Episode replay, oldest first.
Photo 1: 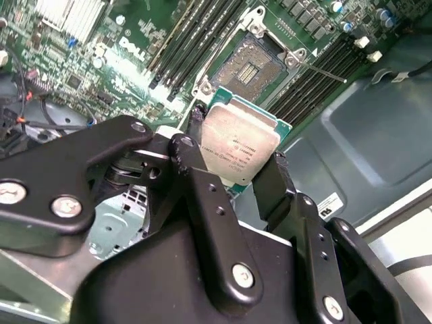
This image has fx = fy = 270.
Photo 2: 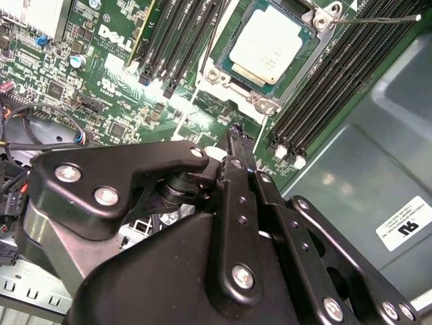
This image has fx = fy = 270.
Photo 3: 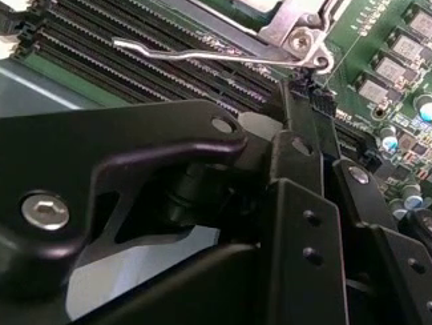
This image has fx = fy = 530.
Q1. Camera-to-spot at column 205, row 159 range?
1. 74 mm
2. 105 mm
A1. 2

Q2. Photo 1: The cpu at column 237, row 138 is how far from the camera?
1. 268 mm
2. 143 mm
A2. 2

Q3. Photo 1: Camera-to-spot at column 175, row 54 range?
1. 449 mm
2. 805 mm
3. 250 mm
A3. 3

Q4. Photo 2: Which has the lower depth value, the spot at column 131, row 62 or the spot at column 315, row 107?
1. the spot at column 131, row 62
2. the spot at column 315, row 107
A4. 1

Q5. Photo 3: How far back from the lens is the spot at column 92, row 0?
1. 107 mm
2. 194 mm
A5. 2

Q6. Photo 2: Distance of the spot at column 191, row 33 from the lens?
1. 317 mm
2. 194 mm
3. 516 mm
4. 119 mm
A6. 2

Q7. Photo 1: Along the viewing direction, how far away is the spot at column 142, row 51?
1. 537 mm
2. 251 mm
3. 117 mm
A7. 2

